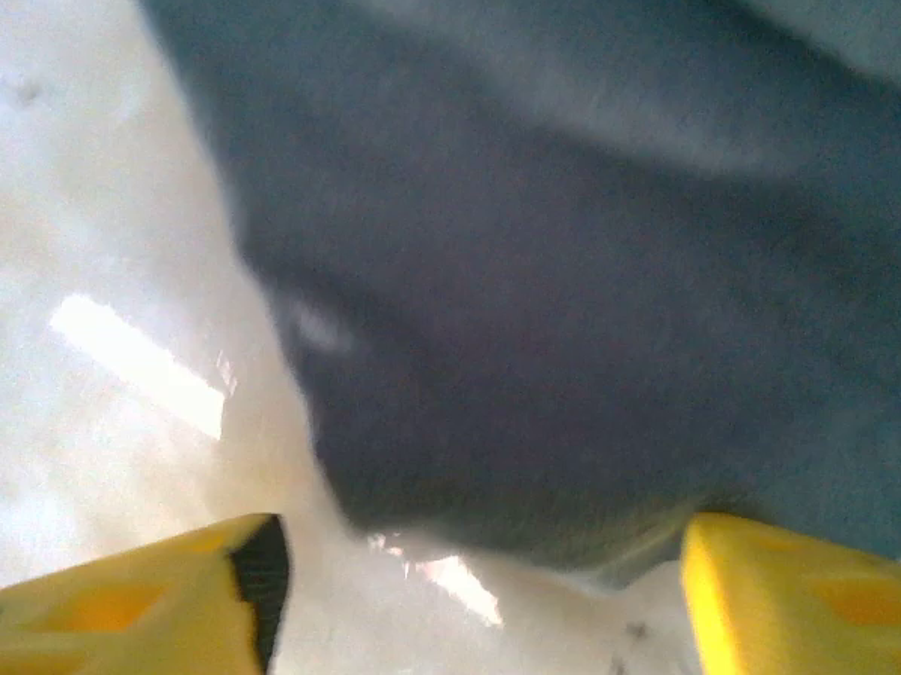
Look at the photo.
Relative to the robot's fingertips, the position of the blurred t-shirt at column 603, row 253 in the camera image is higher.
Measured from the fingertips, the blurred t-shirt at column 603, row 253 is 0.050 m away.
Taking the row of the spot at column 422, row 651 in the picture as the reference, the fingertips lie above it.
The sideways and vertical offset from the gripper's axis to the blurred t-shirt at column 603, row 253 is 0.020 m right and 0.039 m up.
